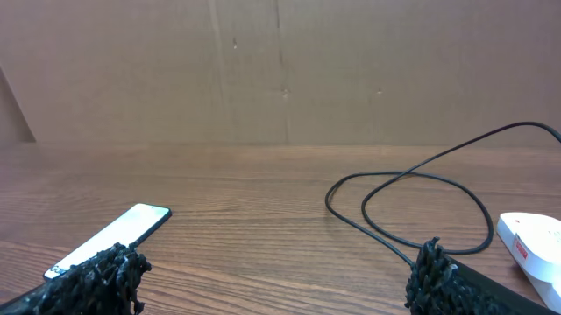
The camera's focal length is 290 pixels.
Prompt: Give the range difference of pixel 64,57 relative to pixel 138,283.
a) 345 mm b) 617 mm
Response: b

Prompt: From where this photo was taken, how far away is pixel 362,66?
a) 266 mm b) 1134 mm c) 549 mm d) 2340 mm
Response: c

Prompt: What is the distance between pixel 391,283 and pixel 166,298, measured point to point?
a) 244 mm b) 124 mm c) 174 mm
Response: a

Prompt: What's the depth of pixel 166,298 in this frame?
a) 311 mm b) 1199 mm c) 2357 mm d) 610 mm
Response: a

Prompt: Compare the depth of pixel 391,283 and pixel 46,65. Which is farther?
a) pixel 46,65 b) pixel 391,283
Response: a

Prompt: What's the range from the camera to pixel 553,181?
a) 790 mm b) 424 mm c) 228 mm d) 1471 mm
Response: b

